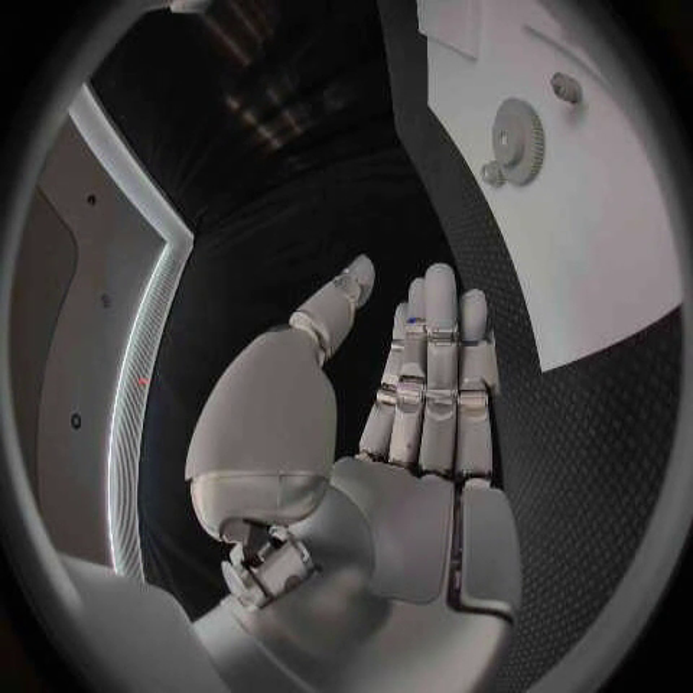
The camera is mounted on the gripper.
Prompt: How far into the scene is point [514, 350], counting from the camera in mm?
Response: ~168 millimeters

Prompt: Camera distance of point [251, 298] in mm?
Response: ~1032 millimeters

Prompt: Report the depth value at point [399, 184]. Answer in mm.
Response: ~1016 millimeters

